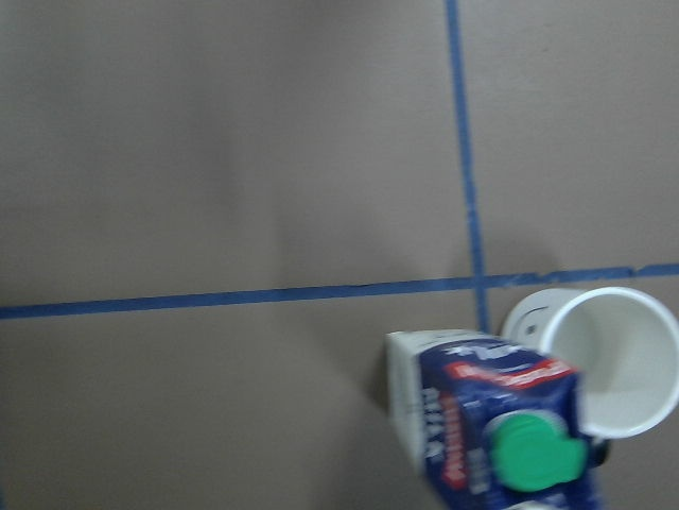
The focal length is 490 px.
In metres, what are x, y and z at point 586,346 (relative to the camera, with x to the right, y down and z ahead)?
(0.196, 0.071, 0.393)

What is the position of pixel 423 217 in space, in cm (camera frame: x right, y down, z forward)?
(6.7, -3.3, 39.6)

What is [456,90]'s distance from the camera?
15.64 inches

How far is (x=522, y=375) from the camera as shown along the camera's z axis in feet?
0.740

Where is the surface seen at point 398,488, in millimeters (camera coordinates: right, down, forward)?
(46, 182, 391)

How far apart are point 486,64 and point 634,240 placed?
18.7 centimetres

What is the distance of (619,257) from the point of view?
0.399 m

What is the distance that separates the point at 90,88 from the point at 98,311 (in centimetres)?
17.7

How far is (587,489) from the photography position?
0.200 meters

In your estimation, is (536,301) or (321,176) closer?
(536,301)

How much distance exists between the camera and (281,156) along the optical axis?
39.3 cm

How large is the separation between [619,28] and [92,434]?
53.3 cm

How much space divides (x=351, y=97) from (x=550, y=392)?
0.273 m

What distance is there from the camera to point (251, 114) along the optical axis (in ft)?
1.290

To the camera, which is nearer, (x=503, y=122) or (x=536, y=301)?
(x=536, y=301)

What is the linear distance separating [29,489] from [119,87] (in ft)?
1.062

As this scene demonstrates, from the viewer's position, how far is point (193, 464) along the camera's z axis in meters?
0.387

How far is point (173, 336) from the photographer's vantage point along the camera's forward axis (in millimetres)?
389

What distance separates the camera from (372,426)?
1.285 feet

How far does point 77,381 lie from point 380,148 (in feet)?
0.989
